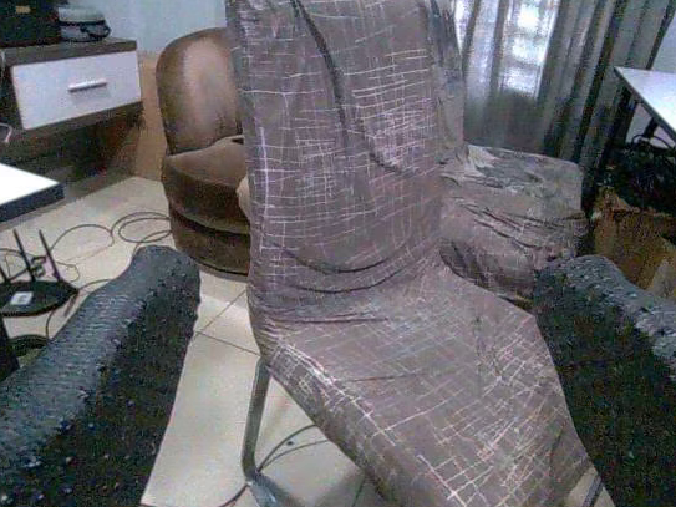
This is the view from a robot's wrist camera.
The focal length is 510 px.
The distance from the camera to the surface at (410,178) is 0.818 m.
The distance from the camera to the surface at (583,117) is 1.635 m.
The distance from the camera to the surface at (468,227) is 1.020 m.
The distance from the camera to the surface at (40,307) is 1.305 m.
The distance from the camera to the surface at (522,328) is 0.744 m.
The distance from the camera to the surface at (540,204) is 1.141 m.
